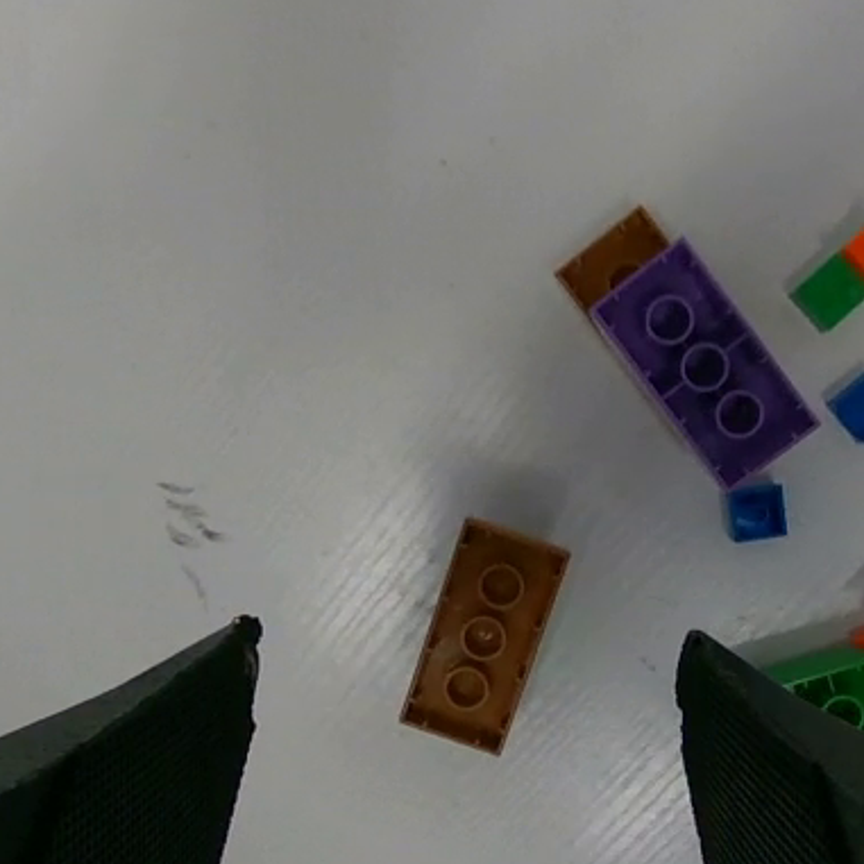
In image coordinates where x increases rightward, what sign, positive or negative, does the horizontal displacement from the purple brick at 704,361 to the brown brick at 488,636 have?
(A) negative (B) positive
(A)
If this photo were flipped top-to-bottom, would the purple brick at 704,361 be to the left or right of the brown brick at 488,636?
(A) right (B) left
(A)
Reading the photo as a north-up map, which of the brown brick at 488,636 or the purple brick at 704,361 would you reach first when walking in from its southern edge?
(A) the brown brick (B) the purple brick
(A)
